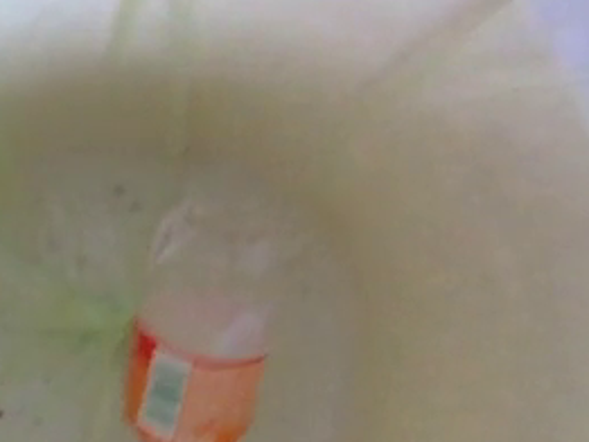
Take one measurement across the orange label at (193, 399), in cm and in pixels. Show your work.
Real span ≈ 5.9 cm
Endpoints: (126, 381), (252, 416)
Apparent span = √((252 - 126)² + (416 - 381)²) = 131 px
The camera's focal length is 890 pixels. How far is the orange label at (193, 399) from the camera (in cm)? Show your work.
Distance = focal length × real span / apparent span = 890 × 5.9 / 131 = 40.1 cm
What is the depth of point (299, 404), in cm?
40.9
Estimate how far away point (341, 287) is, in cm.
41.6
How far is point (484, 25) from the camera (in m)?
0.234
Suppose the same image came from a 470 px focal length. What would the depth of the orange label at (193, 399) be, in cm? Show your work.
Distance = focal length × real span / apparent span = 470 × 5.9 / 131 = 21.2 cm
